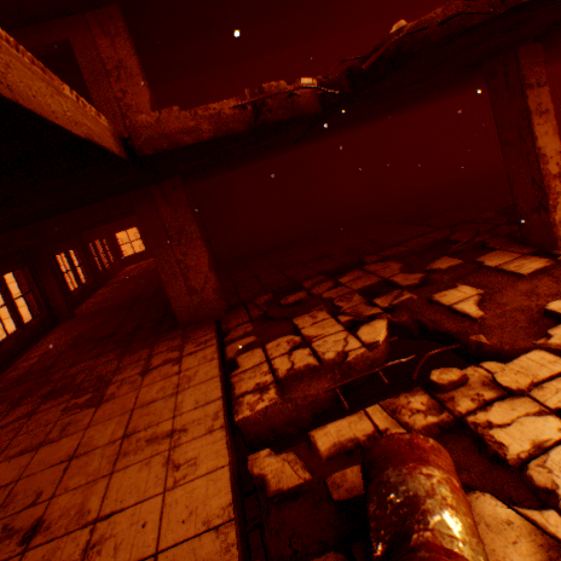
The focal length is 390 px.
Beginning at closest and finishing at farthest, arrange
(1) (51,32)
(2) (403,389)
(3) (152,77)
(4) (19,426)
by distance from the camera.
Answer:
(4) (19,426) → (1) (51,32) → (2) (403,389) → (3) (152,77)

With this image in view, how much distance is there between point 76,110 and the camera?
214cm

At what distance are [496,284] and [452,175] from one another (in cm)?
943

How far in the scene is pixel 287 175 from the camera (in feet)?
39.7

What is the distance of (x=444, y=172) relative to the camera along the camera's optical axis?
13.1 meters

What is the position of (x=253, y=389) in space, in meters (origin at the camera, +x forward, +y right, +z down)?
(4.56, -0.32, 1.22)

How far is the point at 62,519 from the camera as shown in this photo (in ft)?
11.1

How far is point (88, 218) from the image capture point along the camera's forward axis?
6623mm

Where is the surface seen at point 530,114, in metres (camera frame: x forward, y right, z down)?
(4.90, 3.22, -2.17)

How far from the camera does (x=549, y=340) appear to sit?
3.63 meters

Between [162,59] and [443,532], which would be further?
[162,59]

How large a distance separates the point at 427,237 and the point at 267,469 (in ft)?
20.0

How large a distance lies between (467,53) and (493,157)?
10.9 meters

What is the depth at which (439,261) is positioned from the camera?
635 centimetres

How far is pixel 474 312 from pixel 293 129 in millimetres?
3546

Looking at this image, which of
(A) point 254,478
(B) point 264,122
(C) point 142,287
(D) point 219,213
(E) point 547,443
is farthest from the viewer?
(C) point 142,287

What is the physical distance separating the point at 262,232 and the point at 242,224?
2.35 feet

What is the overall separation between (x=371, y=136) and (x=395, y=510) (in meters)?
12.1

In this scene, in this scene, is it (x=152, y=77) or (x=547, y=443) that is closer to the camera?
(x=547, y=443)

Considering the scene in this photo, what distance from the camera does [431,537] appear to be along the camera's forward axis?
182 centimetres

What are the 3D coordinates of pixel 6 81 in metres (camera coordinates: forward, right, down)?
(1.29, -0.98, -0.71)

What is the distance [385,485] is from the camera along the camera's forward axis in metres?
2.17

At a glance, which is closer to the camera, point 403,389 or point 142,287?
point 403,389
